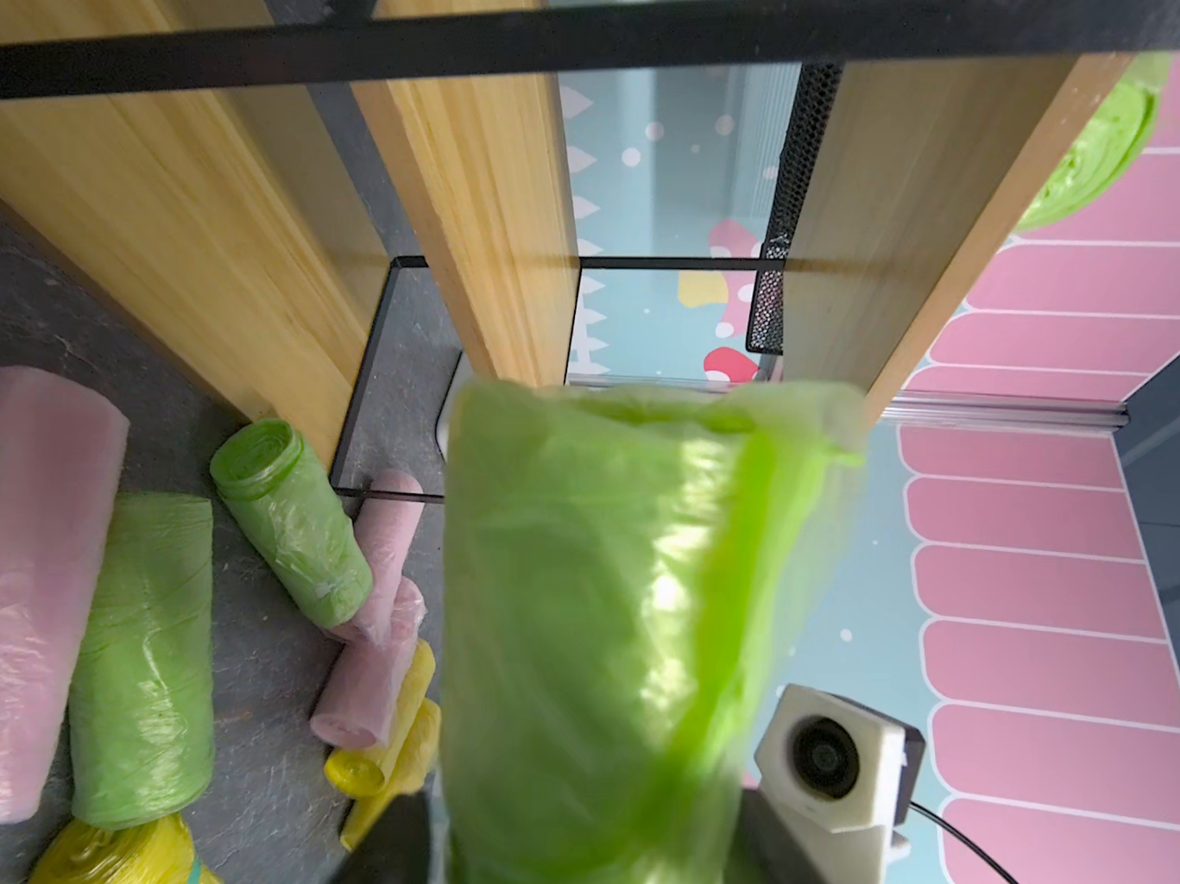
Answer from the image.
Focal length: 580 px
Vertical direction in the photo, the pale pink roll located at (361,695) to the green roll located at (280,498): up.
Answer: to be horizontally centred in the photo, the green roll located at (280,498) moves right.
